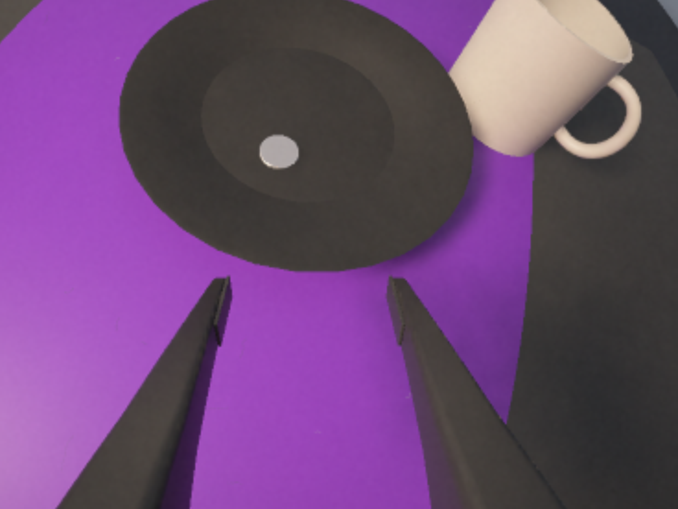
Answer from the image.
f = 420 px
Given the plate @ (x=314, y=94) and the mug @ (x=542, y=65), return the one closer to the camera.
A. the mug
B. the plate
A
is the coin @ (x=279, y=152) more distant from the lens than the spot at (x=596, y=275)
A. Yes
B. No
B
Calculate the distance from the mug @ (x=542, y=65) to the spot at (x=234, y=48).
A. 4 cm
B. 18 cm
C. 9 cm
B
